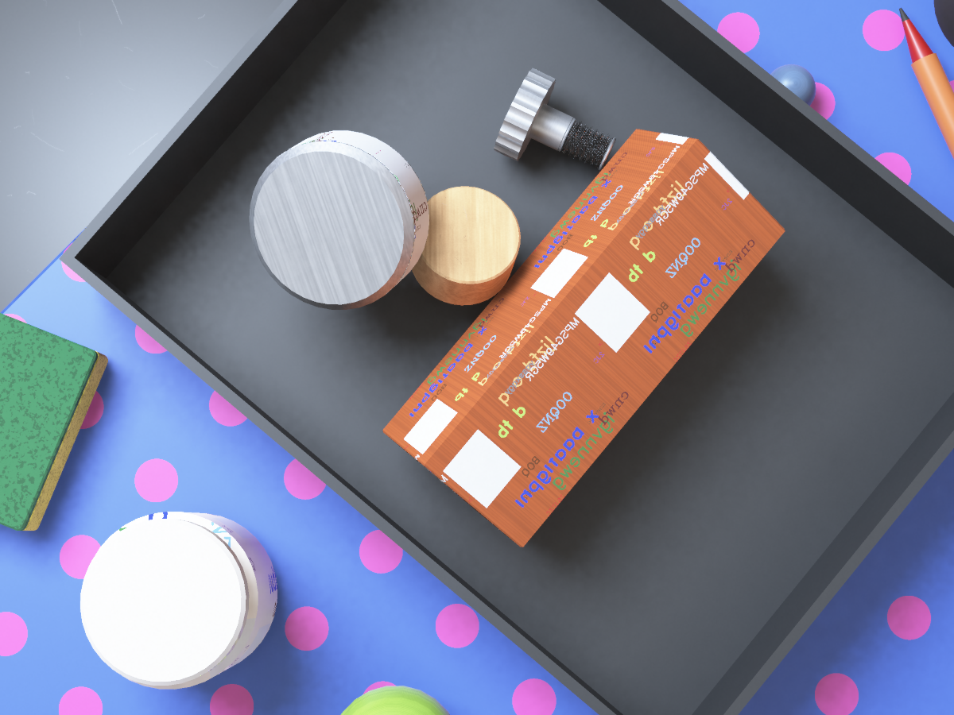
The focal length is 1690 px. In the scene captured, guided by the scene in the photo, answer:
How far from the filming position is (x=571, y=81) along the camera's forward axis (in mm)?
925

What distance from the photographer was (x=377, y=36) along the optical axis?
36.54 inches

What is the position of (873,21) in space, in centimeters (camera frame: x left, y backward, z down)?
(-21.8, -93.1, -18.5)

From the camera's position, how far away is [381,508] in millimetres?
902

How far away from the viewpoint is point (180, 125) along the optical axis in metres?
0.85

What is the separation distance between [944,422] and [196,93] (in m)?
0.98

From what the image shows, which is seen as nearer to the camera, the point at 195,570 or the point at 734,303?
the point at 195,570

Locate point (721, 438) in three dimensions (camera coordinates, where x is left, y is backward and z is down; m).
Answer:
(-0.131, -0.906, 0.043)

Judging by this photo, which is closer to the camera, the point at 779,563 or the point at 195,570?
the point at 195,570

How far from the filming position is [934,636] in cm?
89.8

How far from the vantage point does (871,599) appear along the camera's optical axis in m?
0.90

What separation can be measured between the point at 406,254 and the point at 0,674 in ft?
1.04

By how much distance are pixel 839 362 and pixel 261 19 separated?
0.92m

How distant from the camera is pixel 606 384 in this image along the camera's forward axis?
836mm

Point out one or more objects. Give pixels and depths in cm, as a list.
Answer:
- can (339,219): 82.1 cm
- jar (178,598): 79.7 cm

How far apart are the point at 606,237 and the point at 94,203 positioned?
0.93 m

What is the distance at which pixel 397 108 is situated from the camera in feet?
3.03
